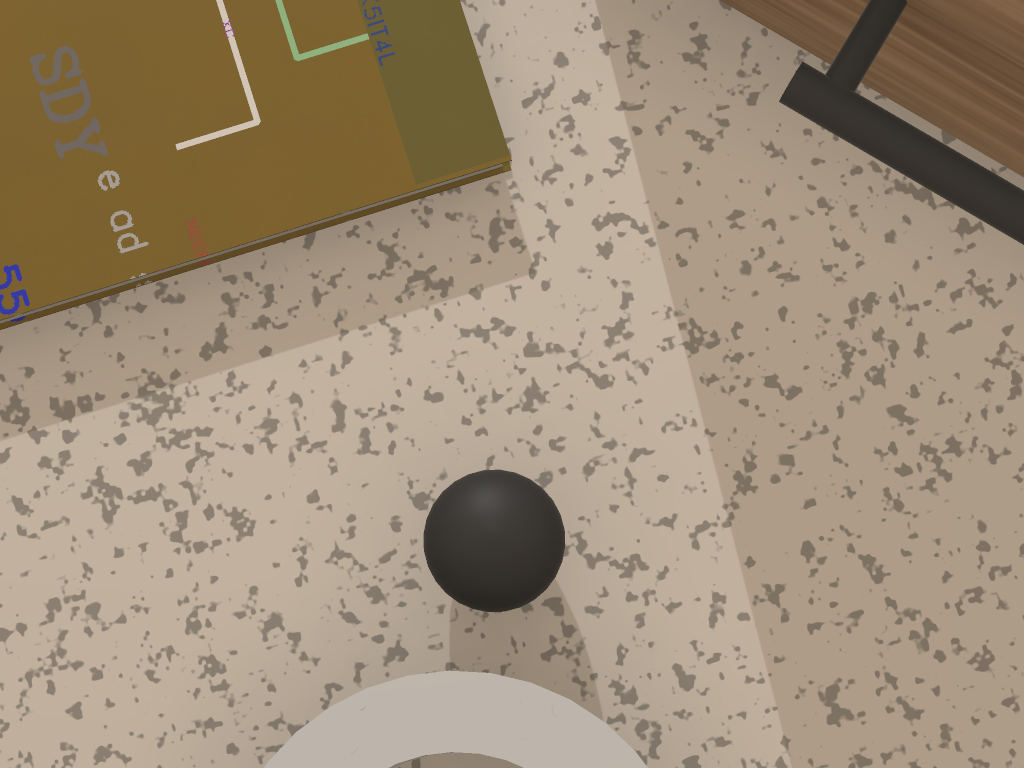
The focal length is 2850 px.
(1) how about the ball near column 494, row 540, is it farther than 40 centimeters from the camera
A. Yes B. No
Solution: A
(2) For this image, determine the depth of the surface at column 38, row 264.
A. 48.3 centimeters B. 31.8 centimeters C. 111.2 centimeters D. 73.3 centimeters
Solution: D
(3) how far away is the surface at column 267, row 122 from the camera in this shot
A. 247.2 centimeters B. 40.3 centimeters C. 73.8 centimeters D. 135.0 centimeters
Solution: C
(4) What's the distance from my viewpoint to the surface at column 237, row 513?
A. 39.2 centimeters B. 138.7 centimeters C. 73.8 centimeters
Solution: C
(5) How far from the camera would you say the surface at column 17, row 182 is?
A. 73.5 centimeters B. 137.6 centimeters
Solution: A
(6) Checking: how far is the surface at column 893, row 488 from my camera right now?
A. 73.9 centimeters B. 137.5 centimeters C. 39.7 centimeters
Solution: A
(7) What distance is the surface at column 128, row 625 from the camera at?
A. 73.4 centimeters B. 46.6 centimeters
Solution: A
